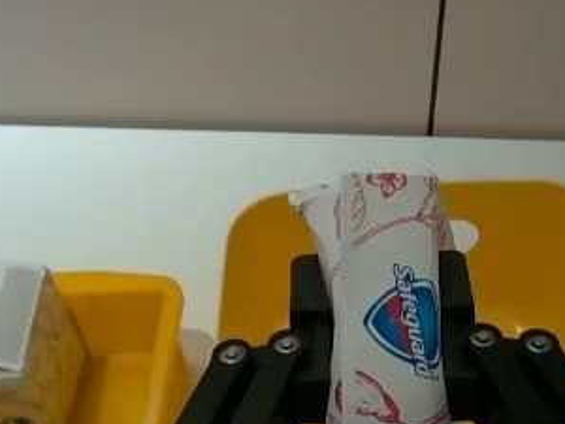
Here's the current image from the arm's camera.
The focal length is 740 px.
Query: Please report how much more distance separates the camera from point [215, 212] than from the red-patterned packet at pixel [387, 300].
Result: 40.2 cm
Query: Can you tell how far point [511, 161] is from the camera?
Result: 57.3 cm
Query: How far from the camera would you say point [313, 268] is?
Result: 17.3 cm
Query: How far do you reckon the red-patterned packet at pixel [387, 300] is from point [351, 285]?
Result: 0.9 cm
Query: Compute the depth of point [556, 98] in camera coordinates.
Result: 53.5 cm
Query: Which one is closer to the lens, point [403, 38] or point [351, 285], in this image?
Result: point [351, 285]
